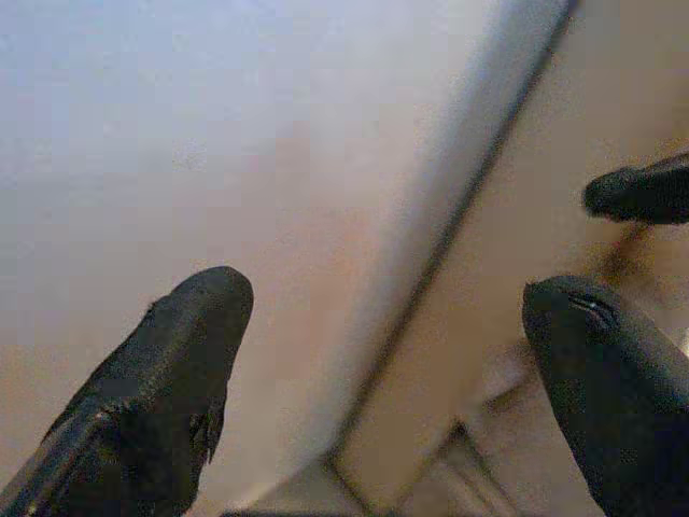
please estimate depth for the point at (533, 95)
44.2 centimeters.
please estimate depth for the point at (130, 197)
20.9 centimeters.
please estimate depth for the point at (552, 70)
42.4 centimeters.
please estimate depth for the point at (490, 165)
48.9 centimeters.
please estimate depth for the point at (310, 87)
24.7 centimeters.
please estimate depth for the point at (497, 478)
56.3 centimeters.
